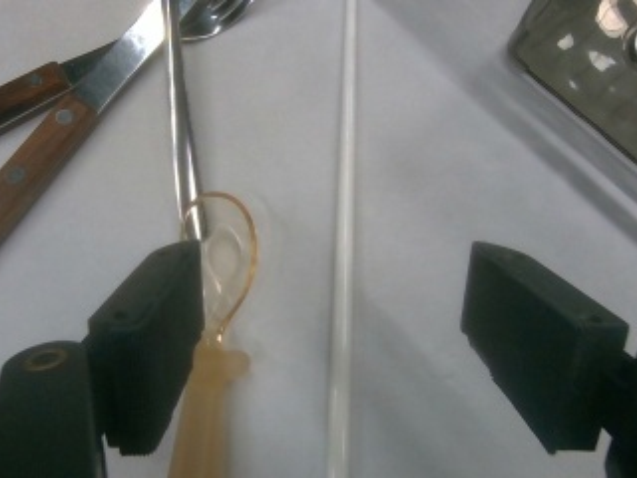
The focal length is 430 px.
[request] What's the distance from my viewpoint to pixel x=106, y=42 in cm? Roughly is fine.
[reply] 18
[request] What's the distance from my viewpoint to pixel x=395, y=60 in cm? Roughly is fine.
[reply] 18
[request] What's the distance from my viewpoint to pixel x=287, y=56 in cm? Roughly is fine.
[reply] 18
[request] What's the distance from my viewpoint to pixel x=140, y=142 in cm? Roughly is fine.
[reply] 17
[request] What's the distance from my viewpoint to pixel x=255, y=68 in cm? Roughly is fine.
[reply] 18
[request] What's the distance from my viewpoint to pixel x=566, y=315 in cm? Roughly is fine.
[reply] 7
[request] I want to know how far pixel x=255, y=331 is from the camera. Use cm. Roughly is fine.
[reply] 15
